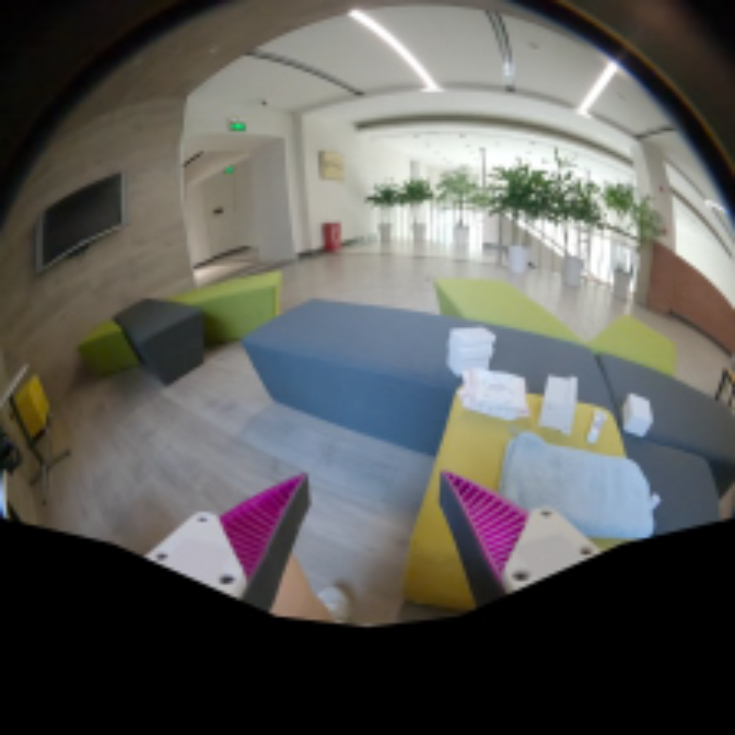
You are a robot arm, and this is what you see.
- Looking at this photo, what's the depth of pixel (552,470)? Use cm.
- I'd estimate 37.5 cm.
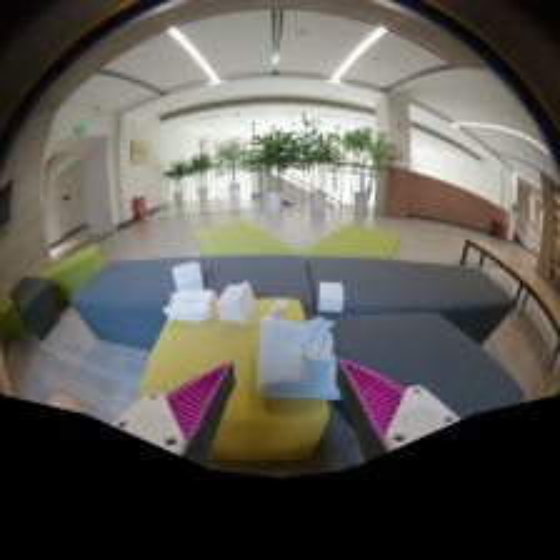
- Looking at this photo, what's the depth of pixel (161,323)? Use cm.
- I'd estimate 82.6 cm.
